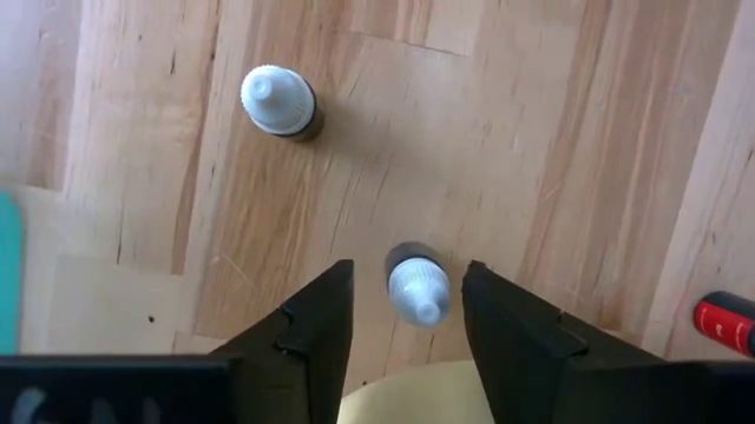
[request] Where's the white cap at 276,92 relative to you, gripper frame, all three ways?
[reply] Relative to the gripper's fingertips, the white cap at 276,92 is positioned 3 cm to the left, 5 cm up and 0 cm back.
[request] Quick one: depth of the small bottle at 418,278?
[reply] The distance from the camera to the small bottle at 418,278 is 10 cm.
